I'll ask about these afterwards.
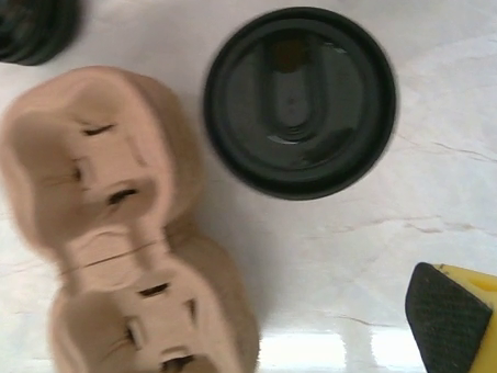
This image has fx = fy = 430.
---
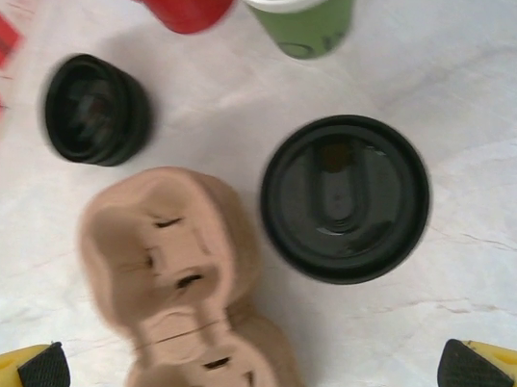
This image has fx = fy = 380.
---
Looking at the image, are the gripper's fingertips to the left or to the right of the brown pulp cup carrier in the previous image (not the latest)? right
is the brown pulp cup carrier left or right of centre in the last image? left
